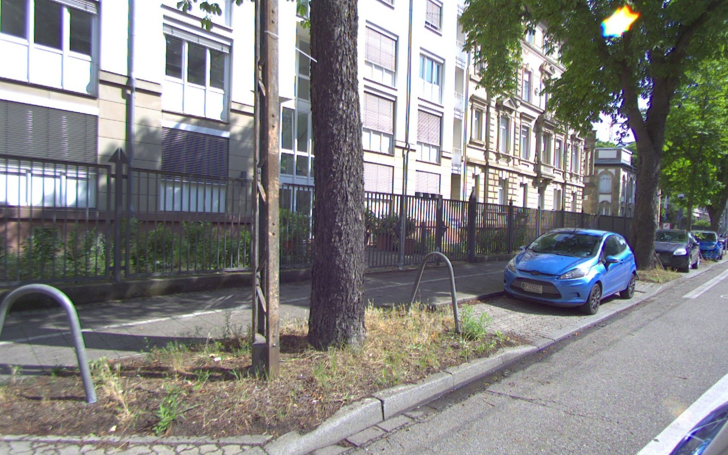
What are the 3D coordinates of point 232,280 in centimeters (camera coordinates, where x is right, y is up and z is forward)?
(-244, -94, 773)

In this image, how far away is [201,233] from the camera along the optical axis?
13.6 m

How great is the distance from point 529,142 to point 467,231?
60.0 feet

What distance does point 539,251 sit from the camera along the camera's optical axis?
8.28 m

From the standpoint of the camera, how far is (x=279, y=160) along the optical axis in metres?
3.47

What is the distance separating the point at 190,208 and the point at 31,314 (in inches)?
106

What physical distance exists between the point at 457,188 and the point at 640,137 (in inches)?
468

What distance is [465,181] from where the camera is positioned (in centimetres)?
2378

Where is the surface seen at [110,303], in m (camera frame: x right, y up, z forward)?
(-3.74, -1.08, 6.17)

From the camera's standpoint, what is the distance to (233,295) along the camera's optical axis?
7086mm

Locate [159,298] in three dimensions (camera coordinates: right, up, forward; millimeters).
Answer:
(-3217, -1072, 6585)

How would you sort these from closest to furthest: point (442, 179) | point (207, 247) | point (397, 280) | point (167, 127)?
point (397, 280) < point (207, 247) < point (167, 127) < point (442, 179)

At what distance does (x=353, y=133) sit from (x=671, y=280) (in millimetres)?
11234

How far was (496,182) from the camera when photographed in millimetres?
26029

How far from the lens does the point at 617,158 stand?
45.0m

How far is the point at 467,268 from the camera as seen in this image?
11923mm

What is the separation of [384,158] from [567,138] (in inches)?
863

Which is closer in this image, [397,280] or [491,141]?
[397,280]

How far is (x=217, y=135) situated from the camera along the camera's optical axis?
13644 mm

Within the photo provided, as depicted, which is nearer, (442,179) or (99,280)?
(99,280)

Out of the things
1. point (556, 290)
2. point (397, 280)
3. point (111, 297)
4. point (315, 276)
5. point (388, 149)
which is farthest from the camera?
point (388, 149)

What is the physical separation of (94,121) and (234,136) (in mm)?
3998

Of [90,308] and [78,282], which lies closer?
[90,308]
